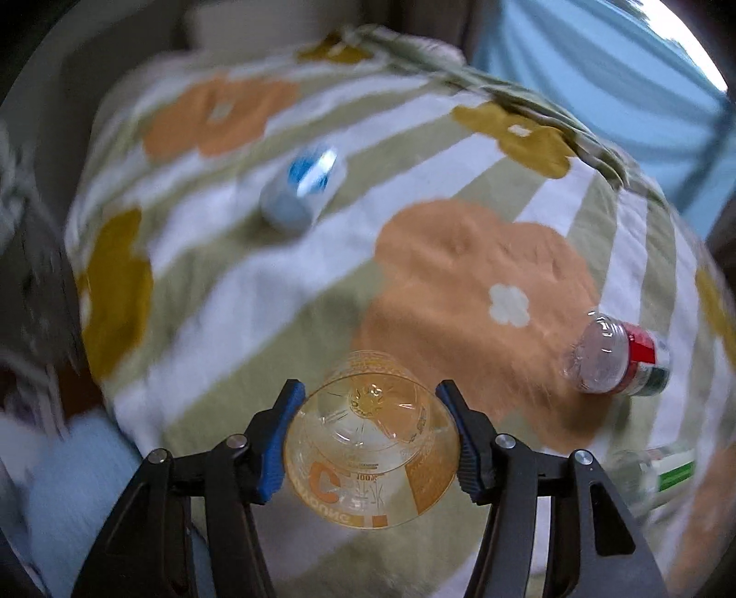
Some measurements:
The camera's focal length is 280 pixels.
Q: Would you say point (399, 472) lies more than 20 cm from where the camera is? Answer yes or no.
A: No.
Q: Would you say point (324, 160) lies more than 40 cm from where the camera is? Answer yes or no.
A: No.
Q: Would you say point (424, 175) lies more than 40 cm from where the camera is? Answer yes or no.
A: No.
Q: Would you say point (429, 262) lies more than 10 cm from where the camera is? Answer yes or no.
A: Yes.
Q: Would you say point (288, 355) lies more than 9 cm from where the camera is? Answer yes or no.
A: Yes.
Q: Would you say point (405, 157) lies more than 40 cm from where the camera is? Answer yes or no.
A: No.
